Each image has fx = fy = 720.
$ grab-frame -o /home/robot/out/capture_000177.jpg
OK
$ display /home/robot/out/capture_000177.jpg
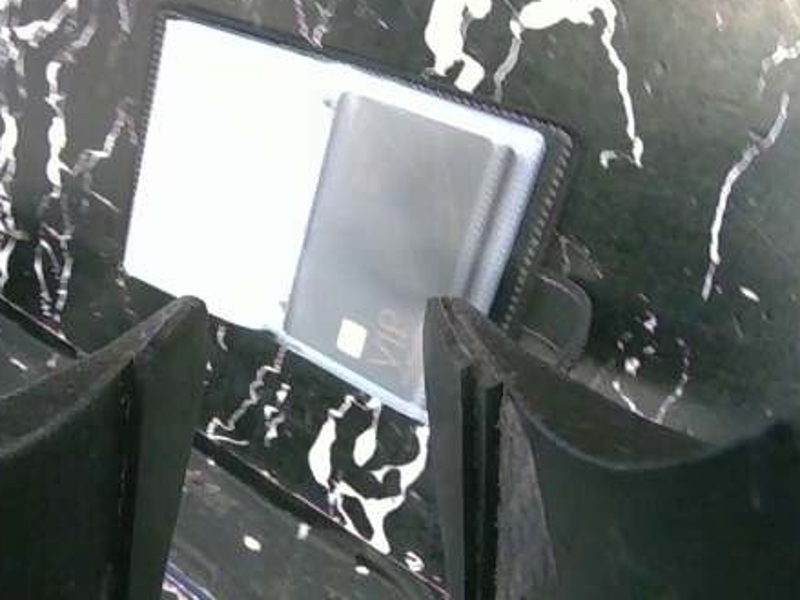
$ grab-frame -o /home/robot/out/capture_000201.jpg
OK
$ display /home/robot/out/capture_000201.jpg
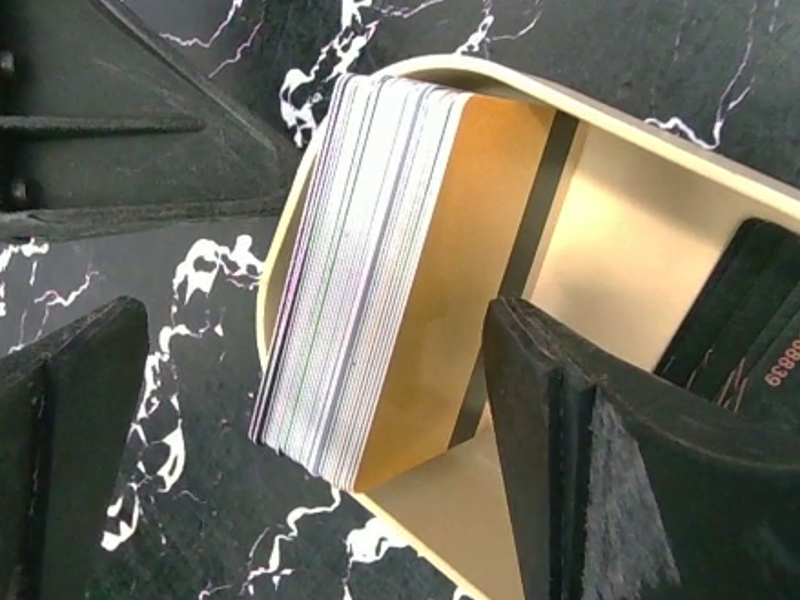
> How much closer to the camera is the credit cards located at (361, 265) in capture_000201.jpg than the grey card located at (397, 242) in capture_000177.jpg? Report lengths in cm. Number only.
7.6
